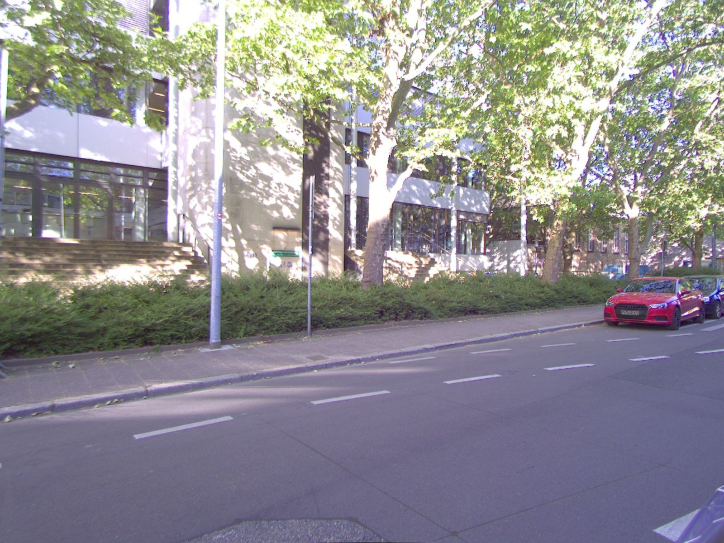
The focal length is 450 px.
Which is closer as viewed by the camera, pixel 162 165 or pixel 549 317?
pixel 549 317

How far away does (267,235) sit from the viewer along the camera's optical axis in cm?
1765

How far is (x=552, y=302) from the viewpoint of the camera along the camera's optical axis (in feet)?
51.8

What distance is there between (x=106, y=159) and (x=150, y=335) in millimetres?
13816

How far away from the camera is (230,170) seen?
16.7 metres

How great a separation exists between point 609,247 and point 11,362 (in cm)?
5933

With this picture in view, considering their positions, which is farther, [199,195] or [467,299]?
[199,195]

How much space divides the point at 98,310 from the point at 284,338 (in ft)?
10.9

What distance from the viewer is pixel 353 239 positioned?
70.4 ft

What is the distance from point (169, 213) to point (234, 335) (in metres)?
9.50

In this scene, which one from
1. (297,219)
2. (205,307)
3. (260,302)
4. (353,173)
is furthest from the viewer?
(353,173)

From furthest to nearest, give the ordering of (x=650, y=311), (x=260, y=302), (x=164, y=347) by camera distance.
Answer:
(x=650, y=311) → (x=260, y=302) → (x=164, y=347)

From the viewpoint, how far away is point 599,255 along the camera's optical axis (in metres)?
52.3

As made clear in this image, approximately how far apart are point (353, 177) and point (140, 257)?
10305 mm

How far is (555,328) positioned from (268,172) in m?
11.7

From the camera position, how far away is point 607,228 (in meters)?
46.0

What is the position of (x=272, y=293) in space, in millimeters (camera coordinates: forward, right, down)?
(9901, -1958, 457)

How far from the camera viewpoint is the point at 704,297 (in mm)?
13487

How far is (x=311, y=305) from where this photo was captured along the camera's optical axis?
10051 mm

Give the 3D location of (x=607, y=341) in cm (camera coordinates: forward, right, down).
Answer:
(955, 526, 145)

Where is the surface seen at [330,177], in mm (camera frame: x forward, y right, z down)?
(19429, -1361, -3926)

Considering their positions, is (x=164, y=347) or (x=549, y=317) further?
(x=549, y=317)

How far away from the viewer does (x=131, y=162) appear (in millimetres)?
18976
